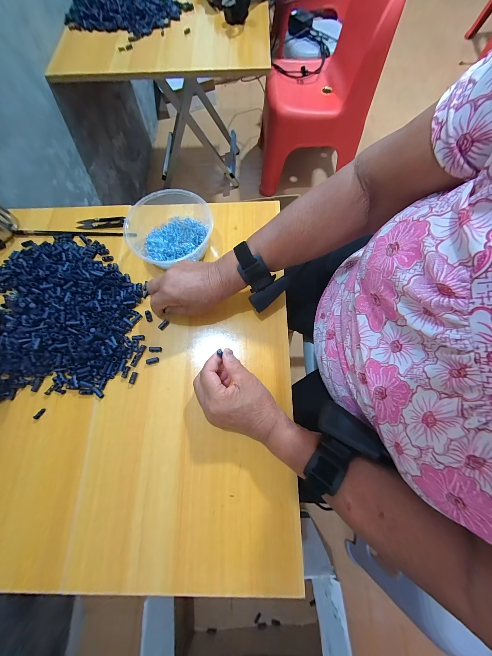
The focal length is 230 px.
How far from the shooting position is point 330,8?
114.1 cm

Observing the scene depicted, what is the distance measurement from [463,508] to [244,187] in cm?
126.5

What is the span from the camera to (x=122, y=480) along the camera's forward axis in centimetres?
31.9

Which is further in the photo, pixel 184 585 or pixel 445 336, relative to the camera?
pixel 184 585

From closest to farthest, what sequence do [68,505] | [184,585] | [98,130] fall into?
[184,585]
[68,505]
[98,130]

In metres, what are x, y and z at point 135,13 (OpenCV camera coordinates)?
(-0.303, -0.863, 0.622)

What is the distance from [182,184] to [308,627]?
1672 millimetres

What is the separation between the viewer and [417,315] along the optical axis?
18.3 cm

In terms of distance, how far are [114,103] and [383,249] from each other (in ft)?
4.043

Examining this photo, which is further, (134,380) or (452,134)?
(134,380)

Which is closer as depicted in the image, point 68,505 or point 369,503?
point 369,503

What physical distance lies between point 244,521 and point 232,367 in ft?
0.654

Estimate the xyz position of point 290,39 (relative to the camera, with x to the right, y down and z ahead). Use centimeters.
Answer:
(18.3, -119.6, 93.9)

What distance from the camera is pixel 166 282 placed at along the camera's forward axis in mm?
302

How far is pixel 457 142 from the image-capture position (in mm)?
165

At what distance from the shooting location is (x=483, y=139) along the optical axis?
0.506 feet

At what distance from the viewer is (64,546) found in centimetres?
29.4

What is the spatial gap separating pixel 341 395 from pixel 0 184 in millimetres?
783

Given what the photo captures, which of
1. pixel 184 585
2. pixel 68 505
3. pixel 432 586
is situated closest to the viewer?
pixel 432 586

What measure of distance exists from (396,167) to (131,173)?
1.127m

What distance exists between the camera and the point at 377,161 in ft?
0.743

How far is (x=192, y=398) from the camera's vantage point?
0.342 meters

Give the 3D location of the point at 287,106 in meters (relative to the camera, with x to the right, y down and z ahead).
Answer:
(0.146, -0.786, 0.804)
